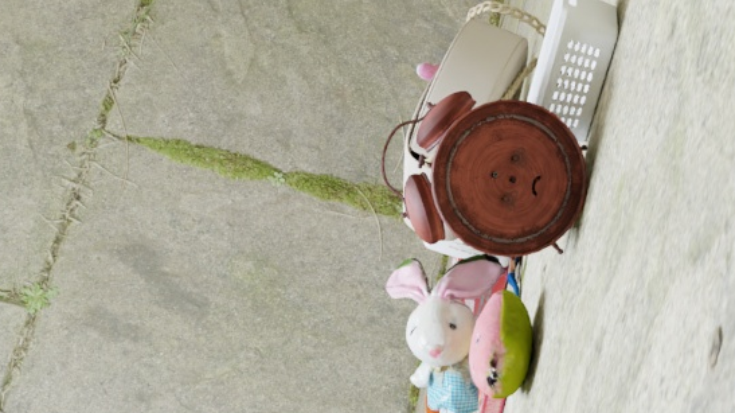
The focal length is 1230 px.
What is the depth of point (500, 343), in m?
1.01
